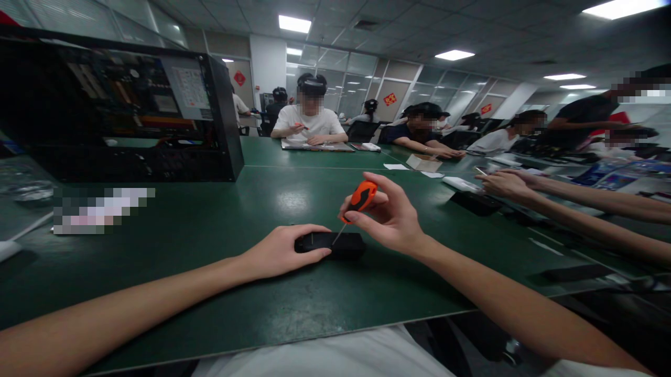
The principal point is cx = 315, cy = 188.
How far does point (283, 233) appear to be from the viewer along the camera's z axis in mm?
253

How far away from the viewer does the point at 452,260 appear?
8.43 inches

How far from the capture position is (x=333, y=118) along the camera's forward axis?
120.2 cm

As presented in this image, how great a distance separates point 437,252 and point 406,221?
0.299 ft

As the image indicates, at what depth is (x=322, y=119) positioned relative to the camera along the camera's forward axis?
47.45 inches

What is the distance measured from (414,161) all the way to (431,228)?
1.711 feet

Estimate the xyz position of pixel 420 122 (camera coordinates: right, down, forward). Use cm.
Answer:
(82.0, -68.2, 127.4)

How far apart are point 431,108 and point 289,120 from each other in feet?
3.47

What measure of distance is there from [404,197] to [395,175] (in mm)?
562

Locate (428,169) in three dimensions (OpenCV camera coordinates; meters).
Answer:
(0.543, -0.121, 0.781)

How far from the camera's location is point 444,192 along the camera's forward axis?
604mm

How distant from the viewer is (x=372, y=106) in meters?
2.32

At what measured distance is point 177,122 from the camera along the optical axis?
0.49 meters

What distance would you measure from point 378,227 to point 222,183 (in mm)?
482

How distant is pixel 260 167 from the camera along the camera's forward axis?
0.59 m

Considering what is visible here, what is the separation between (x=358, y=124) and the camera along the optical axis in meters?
2.58

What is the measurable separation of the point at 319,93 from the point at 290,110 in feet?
0.83

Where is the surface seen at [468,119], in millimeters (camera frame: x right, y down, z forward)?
(2574, -1545, 2728)
